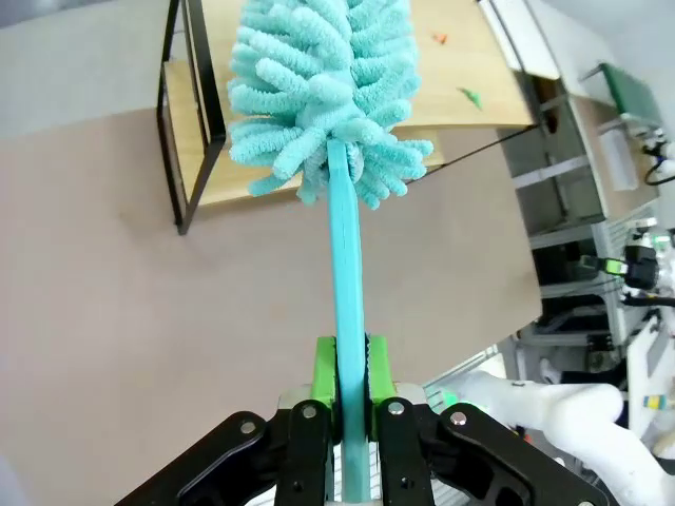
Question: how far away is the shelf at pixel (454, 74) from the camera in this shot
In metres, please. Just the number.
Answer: 0.368

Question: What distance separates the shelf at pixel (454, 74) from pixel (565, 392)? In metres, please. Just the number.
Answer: 0.701

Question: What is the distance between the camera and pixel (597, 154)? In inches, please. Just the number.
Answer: 56.7

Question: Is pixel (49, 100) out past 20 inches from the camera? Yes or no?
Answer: Yes

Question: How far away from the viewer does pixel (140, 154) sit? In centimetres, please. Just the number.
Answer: 53.1

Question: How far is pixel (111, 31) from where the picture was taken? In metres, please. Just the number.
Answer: 1.138

